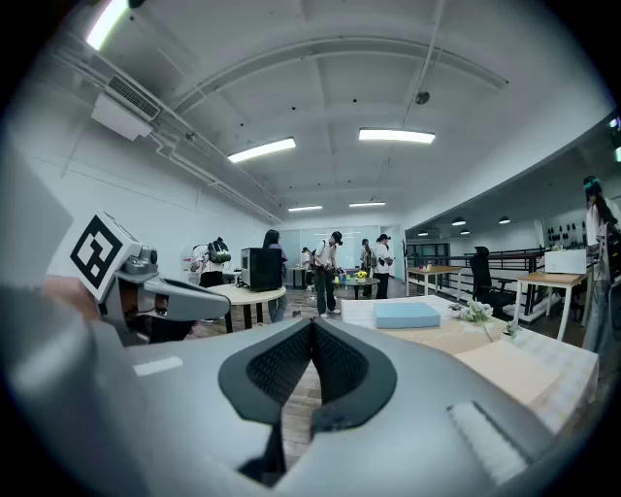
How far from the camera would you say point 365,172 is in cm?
413.1

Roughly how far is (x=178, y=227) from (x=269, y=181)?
314.0 cm

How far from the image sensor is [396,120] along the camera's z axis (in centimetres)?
205.4

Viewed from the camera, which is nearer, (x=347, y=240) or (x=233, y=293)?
(x=233, y=293)

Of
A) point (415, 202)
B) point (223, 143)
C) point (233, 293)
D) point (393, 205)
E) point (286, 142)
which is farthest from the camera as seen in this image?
point (393, 205)

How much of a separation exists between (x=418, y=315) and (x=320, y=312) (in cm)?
227.3

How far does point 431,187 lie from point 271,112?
14.073 ft

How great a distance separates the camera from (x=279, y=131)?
8.033 ft

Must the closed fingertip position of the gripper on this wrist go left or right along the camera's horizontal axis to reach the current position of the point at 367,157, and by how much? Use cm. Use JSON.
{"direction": "right", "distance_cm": 144.5}

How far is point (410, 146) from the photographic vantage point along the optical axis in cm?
272.9

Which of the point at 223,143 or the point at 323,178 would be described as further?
the point at 323,178

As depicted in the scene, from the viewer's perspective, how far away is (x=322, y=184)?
4.942 meters

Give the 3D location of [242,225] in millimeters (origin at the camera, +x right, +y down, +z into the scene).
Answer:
(-2200, -646, 4243)

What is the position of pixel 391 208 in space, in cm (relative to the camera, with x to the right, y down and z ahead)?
(313.2, -154.2, 539.3)

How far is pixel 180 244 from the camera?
7.545 ft

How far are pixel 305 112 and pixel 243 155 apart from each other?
132.3 cm

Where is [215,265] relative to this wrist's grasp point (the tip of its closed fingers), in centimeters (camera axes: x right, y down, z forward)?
(-157.6, 25.4, 201.3)

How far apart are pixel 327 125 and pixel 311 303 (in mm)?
3858

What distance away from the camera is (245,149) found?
195.6 centimetres

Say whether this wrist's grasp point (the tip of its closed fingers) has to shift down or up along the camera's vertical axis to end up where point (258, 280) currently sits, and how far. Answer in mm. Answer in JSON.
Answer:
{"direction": "down", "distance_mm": 307}

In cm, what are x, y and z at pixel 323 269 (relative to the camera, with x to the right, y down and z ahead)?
(18.7, 42.0, 267.7)

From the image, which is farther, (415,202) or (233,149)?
(415,202)

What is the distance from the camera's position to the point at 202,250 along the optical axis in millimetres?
2106

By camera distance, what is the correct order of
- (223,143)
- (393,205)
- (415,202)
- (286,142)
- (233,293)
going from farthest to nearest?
1. (393,205)
2. (415,202)
3. (223,143)
4. (286,142)
5. (233,293)

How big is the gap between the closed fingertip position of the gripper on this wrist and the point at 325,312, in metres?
2.822

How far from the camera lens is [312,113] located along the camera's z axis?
2.054 meters

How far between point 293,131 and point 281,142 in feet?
3.340
